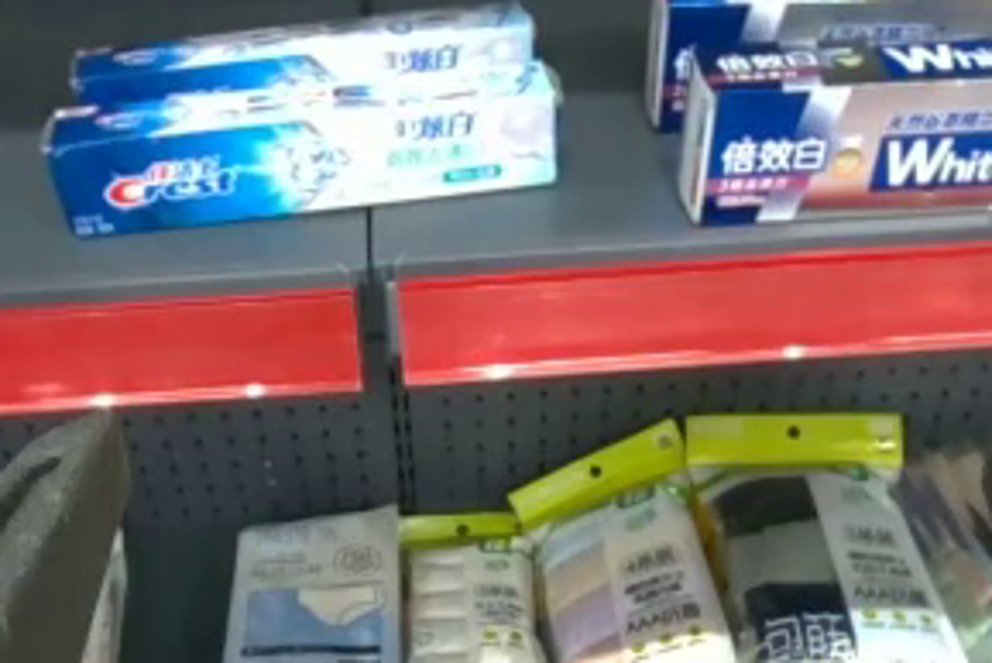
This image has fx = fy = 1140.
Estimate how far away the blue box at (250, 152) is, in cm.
43.9
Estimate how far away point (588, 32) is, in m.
0.596
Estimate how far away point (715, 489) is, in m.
0.820
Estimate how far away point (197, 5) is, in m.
0.644
